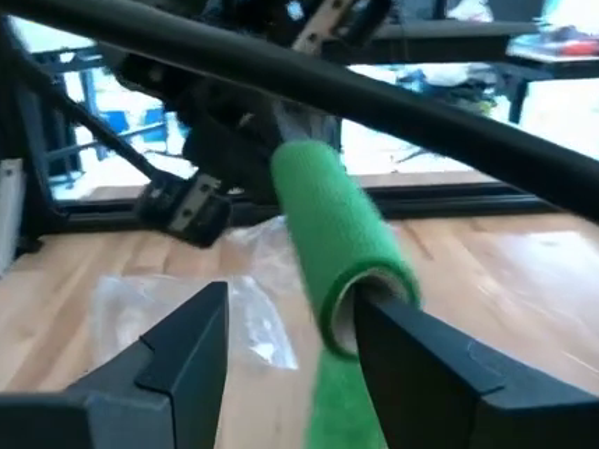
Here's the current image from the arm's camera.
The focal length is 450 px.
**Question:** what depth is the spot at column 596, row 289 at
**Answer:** 46.8 centimetres

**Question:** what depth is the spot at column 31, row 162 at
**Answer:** 54.2 centimetres

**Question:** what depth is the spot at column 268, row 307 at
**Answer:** 43.1 centimetres

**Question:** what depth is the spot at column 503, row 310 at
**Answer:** 43.5 centimetres

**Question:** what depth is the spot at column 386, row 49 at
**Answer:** 85.2 centimetres

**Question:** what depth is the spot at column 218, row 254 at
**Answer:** 53.0 centimetres

